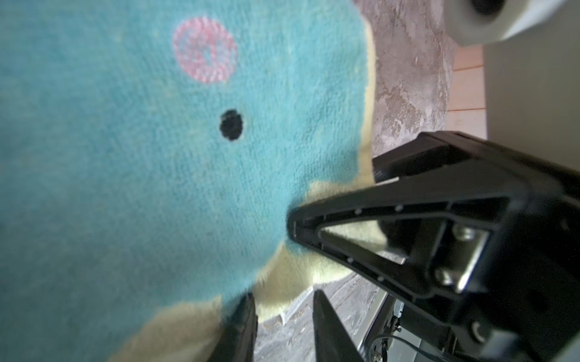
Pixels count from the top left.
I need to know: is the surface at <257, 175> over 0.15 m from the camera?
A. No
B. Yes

A.

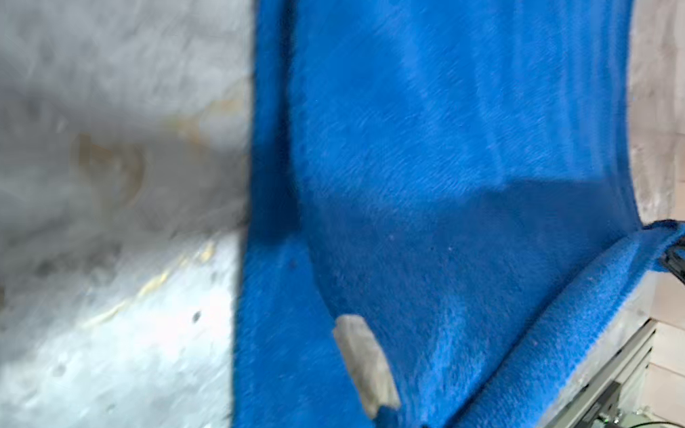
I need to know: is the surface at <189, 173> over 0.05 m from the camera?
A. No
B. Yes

B.

